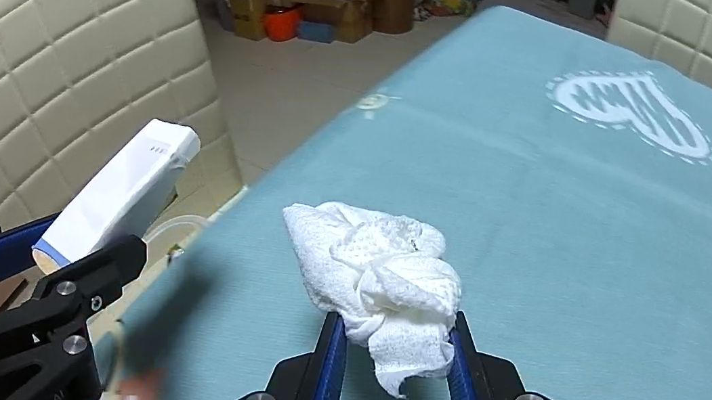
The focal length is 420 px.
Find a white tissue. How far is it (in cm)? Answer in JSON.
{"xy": [375, 268], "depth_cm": 11.7}
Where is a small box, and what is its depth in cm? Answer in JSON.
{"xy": [247, 9], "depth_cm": 203.2}
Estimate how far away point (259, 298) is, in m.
0.204
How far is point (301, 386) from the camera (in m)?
0.085
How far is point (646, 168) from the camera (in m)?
0.273
